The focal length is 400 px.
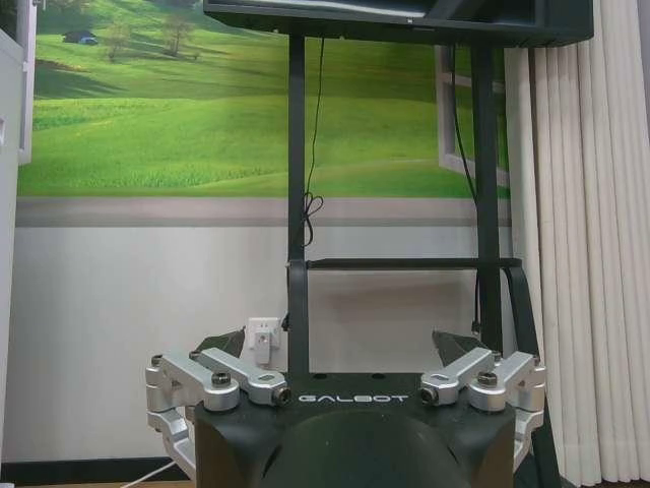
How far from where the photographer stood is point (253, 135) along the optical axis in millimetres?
1131

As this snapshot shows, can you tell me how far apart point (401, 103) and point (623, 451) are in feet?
3.565

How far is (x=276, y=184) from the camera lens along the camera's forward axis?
1128 millimetres

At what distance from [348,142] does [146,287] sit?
2.282 ft

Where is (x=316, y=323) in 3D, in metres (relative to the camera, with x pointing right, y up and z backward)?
(-0.011, -0.214, -1.112)

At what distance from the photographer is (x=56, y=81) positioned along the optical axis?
110.1 cm

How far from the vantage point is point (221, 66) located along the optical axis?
1.138 meters

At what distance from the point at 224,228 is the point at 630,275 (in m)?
1.083

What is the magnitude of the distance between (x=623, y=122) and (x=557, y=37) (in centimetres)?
30.3

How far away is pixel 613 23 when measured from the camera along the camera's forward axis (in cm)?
108.4

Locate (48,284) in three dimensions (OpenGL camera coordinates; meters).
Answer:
(-0.735, -0.100, -1.065)

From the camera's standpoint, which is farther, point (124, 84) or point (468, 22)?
point (124, 84)

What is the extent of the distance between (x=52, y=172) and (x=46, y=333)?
440mm

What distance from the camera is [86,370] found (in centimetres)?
106.0

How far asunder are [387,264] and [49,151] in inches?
38.21

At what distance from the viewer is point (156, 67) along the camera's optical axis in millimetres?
1124

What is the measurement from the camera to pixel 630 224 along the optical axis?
103.6 centimetres

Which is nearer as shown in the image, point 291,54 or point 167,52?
point 291,54

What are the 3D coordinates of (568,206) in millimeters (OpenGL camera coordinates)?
(650, 106, -1033)

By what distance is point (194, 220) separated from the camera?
1.105 metres
